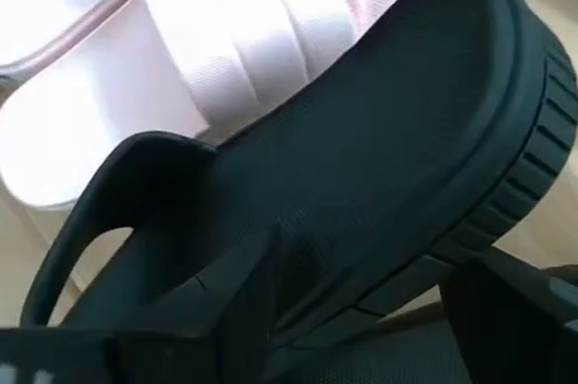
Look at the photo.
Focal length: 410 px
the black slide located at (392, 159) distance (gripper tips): 1 inch
